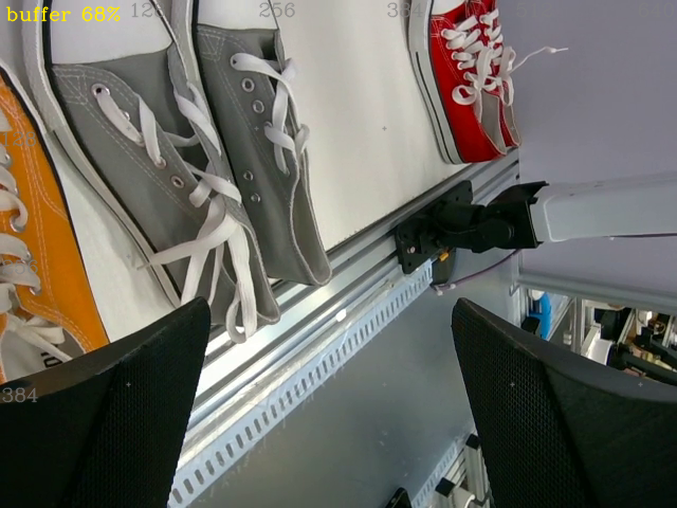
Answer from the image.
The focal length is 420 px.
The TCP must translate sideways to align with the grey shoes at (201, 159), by 3 inches to the left.
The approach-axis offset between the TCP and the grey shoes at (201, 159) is 5 inches.
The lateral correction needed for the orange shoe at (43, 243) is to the left.
